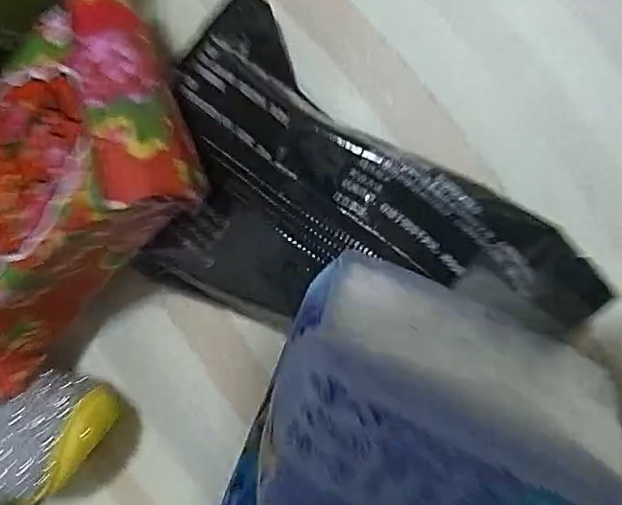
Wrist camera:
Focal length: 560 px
<question>what is distance between the spot at pixel x=305, y=83 and the spot at pixel x=167, y=323
(A) 2.2 centimeters
(B) 1.2 centimeters
(C) 4.4 centimeters
(D) 8.5 centimeters</question>
<answer>D</answer>
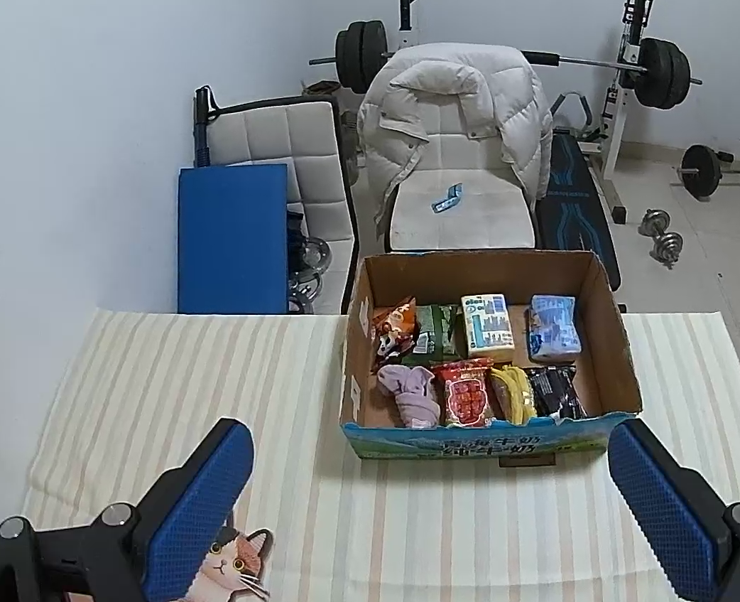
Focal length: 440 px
<question>what is distance between the spot at pixel x=712, y=60 and the spot at pixel x=157, y=300
(A) 424.6 centimeters
(B) 149.7 centimeters
(C) 252.2 centimeters
(D) 715.1 centimeters</question>
<answer>C</answer>
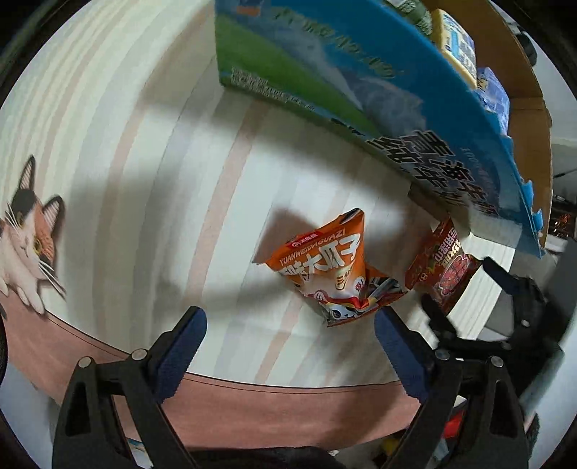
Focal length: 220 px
<question>what is distance between the spot at pixel x=441, y=136 and the spot at pixel x=339, y=296
(A) 2.0 centimeters
(B) 6.2 centimeters
(C) 3.5 centimeters
(D) 10.9 centimeters</question>
<answer>D</answer>
